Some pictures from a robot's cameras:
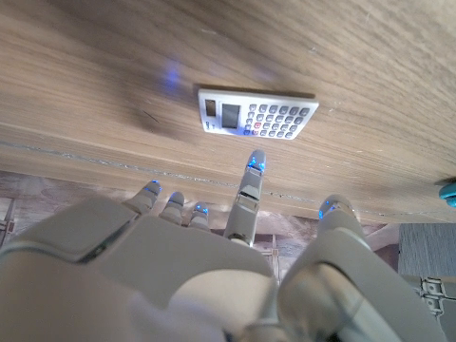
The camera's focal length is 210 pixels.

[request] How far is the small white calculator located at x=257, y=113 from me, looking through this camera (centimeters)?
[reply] 16.4 cm
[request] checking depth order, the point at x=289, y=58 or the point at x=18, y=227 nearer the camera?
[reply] The point at x=289, y=58
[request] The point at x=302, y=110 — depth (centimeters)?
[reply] 15.8 cm
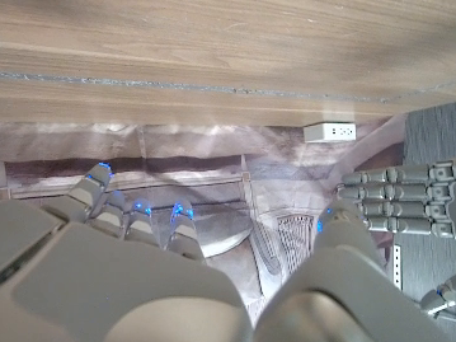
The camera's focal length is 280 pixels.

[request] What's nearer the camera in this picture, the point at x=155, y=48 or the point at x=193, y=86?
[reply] The point at x=155, y=48
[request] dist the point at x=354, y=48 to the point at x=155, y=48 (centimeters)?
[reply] 22.7 cm
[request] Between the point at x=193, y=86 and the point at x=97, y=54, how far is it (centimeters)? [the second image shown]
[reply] 16.3 cm
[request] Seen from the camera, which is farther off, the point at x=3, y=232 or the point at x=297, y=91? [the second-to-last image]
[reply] The point at x=3, y=232
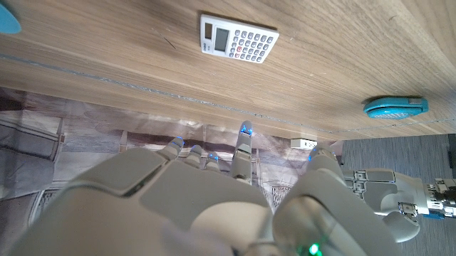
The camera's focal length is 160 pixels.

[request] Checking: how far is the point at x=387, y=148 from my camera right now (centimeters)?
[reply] 155.7 cm
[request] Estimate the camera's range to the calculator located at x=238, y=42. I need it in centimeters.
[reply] 18.6 cm
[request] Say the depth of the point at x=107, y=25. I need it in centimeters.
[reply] 18.6 cm
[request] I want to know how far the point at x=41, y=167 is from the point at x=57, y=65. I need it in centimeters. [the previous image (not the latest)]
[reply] 28.8 cm
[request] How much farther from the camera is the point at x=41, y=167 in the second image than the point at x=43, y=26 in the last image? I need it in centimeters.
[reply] 29.6 cm
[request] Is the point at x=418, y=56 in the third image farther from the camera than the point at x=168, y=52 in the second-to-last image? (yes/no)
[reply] No
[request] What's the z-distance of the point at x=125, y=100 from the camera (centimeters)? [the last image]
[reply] 45.3 cm
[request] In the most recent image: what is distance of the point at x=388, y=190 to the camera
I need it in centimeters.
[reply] 33.8 cm
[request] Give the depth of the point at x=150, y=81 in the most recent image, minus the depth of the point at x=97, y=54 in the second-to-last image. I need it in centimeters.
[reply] 4.9 cm
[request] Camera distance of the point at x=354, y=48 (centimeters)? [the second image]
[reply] 35.7 cm
